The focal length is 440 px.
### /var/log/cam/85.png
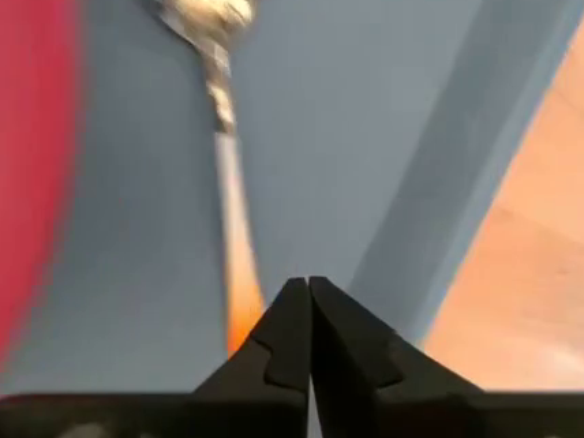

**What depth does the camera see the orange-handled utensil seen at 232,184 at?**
13.3 centimeters

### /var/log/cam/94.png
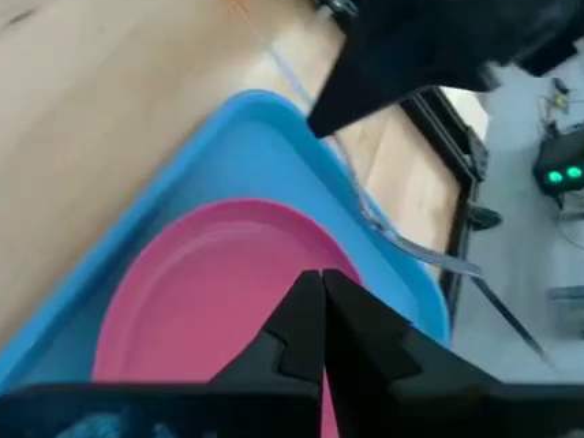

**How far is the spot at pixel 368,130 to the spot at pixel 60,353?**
38.6 centimeters

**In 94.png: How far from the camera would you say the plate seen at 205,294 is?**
30.5 centimeters

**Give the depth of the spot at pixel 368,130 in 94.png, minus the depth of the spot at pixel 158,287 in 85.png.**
37.6 centimeters

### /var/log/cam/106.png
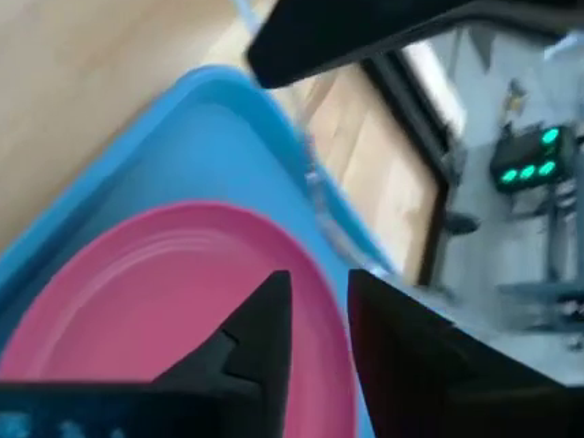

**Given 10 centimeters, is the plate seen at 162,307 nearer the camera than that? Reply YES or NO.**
NO

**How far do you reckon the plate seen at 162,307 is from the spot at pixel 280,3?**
18.1 centimeters

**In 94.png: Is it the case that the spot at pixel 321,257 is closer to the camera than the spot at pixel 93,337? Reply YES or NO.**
NO

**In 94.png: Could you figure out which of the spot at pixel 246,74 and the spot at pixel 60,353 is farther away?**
the spot at pixel 246,74

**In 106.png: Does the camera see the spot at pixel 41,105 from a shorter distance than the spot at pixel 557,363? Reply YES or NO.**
YES

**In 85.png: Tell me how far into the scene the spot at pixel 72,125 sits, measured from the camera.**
11.2 centimeters

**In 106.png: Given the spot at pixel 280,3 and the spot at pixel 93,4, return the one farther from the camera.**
the spot at pixel 93,4

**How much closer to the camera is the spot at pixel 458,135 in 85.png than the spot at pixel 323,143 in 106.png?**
25.4 centimeters

